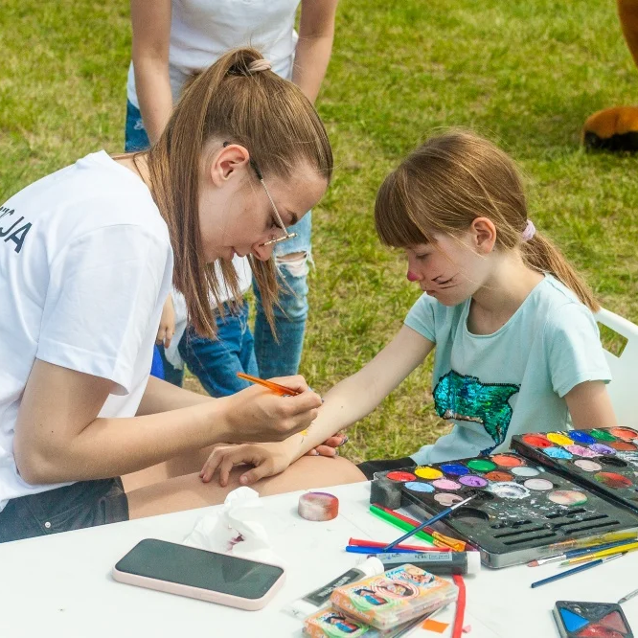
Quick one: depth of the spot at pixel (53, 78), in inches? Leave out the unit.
162.5

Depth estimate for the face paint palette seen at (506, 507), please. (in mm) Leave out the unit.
1407

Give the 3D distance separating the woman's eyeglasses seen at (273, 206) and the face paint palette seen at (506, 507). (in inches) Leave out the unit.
15.2

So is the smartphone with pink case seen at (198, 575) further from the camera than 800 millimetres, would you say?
yes

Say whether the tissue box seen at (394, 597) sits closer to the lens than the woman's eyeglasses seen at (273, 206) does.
yes

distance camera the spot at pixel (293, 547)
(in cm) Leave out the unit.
136.3

